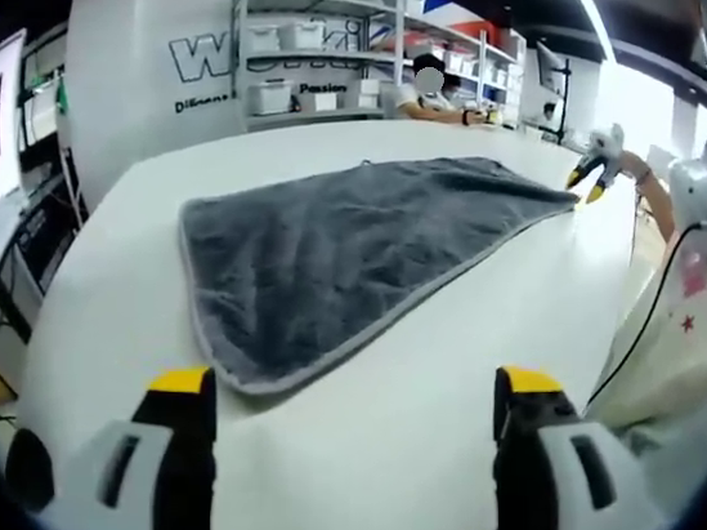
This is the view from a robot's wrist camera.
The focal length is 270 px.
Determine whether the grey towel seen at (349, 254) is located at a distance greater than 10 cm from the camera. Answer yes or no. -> Yes
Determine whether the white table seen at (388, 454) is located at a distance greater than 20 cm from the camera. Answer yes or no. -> No
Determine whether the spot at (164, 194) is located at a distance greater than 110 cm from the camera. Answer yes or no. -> No
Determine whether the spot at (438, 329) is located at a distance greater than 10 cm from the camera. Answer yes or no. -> Yes
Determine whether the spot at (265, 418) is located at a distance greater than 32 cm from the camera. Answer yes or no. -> No
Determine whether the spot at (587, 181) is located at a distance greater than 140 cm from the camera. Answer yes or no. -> No
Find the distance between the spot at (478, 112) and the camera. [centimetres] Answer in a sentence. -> The spot at (478, 112) appears at a camera distance of 122.1 cm.
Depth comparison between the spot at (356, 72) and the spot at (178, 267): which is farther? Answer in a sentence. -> Between the spot at (356, 72) and the spot at (178, 267), the greater distance from the camera belongs to the spot at (356, 72).
